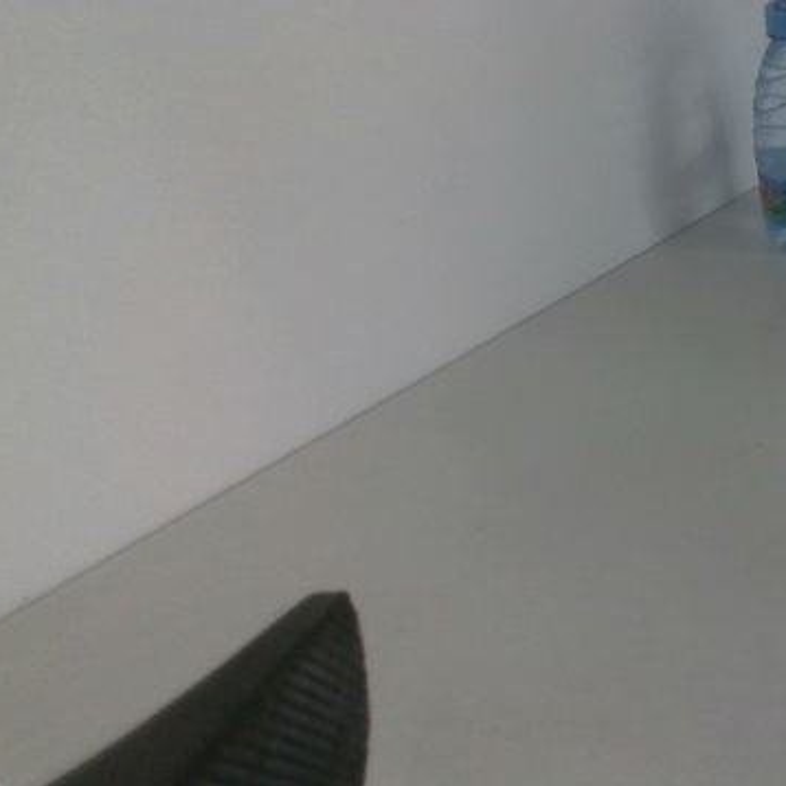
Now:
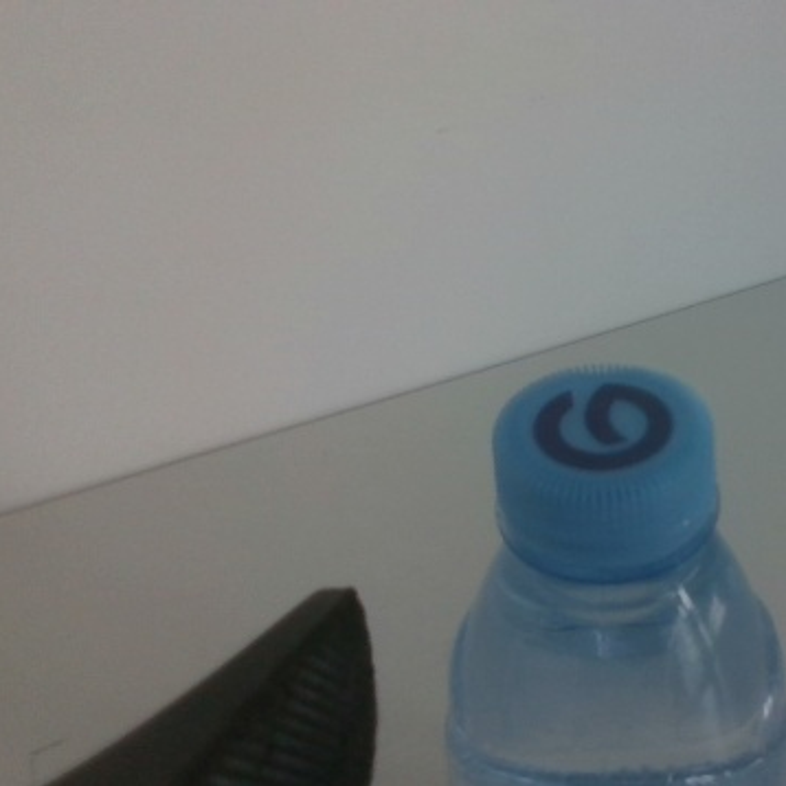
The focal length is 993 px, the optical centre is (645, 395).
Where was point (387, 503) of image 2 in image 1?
[434, 460]
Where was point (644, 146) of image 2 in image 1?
[539, 198]
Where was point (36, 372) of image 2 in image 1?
[215, 431]
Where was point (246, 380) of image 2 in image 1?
[332, 405]
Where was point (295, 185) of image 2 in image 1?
[333, 287]
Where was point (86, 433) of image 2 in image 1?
[249, 458]
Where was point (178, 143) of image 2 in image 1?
[264, 284]
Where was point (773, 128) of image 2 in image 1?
[623, 160]
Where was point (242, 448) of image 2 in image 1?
[339, 446]
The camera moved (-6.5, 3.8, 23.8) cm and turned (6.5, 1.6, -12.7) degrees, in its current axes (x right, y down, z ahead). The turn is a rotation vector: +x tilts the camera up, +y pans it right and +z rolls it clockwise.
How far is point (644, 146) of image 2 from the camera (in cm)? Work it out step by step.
In image 1: (539, 198)
Lens distortion: small
With the camera's turn undone = (539, 198) rotated by (-6.5, -1.6, 12.7) degrees = (546, 291)
Parallax in y = 291 - 146 = 145 px
Pixels from centre = 291 - 395 = -104 px
Depth = (focal length * move down - pixels from centre * move ahead) / parallax = (993 * 3.8 - (-104) * 23.8) / 145 = (3773.4 - (-2475.2)) / 145 = 6248.6 / 145 = 43.1 cm
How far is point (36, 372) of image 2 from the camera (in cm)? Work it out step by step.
In image 1: (215, 431)
Lens distortion: small
With the camera's turn undone = (215, 431) rotated by (-6.5, -1.6, 12.7) degrees = (170, 444)
Parallax in x = 170 - 36 = 134 px
Pixels from centre = 170 - 645 = -475 px
Depth = (focal length * move right - pixels from centre * move ahead) / parallax = (993 * (-6.5) - (-475) * 23.8) / 134 = (-6454.5 - (-11305)) / 134 = 4850.5 / 134 = 36.2 cm
